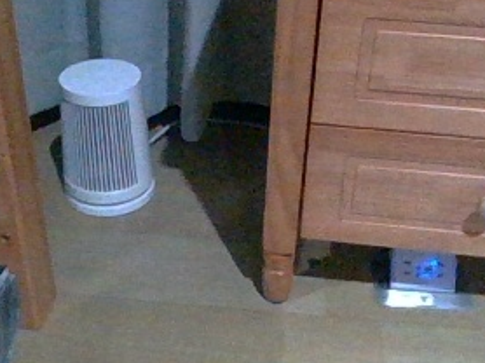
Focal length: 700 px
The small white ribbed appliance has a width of 4.5 in.
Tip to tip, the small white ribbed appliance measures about 8.6 in.
